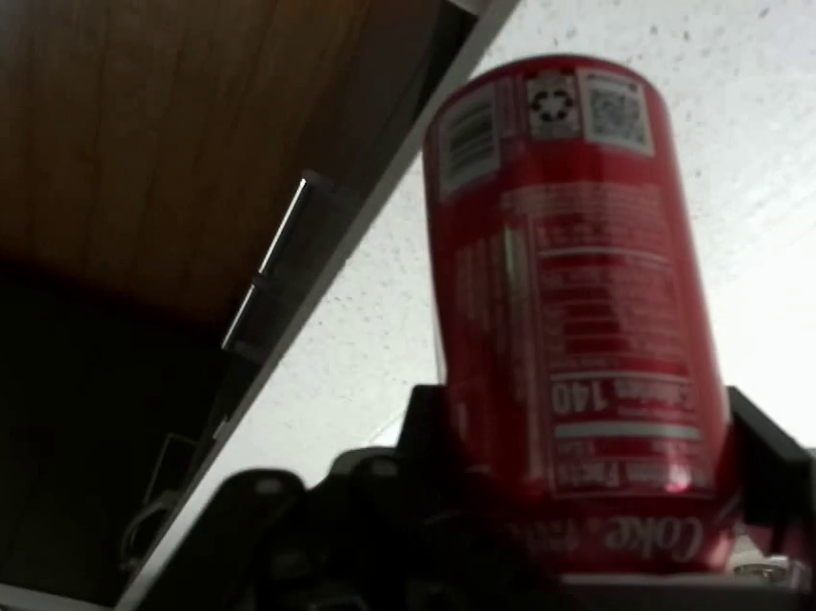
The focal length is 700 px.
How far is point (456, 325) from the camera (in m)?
0.146
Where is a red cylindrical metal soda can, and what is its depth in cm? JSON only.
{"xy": [582, 374], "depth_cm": 12.8}
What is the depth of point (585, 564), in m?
0.118
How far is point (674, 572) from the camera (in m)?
0.119
